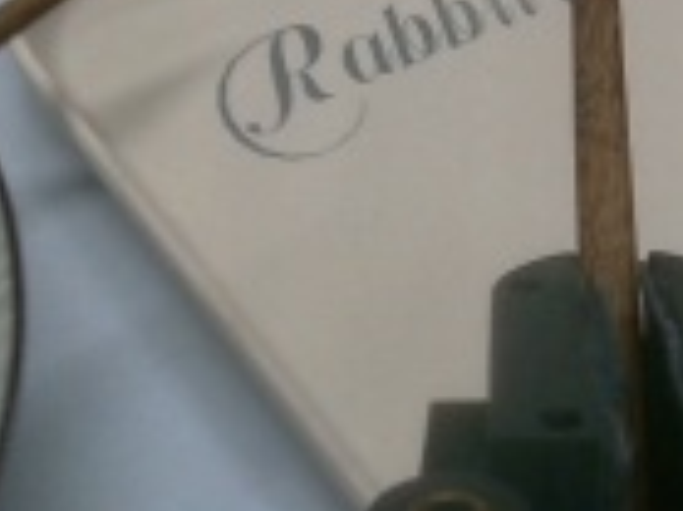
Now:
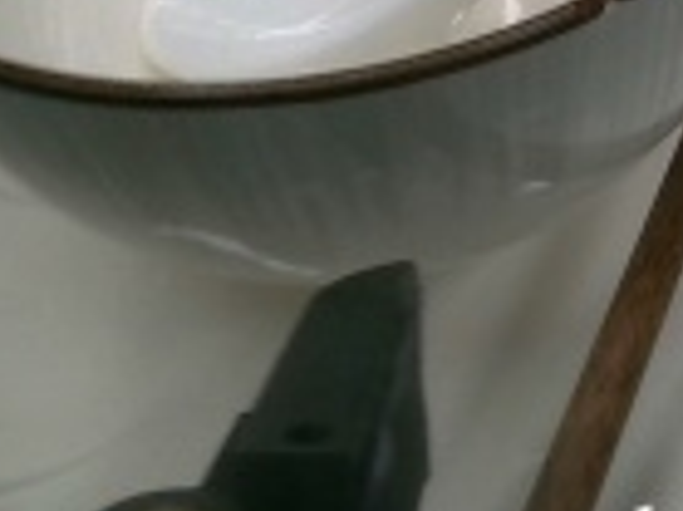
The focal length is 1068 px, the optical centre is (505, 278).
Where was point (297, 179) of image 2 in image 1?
out of view
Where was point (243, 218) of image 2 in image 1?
out of view
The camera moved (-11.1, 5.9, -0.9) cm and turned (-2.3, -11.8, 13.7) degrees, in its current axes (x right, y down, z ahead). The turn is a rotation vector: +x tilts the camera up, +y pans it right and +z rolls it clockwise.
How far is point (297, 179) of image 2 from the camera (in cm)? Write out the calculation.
Match in image 1: out of view, so can't triangulate
Depth by eye ≈ 10.1 cm
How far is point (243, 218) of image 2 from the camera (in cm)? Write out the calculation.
Match in image 1: out of view, so can't triangulate
Depth by eye ≈ 10.7 cm
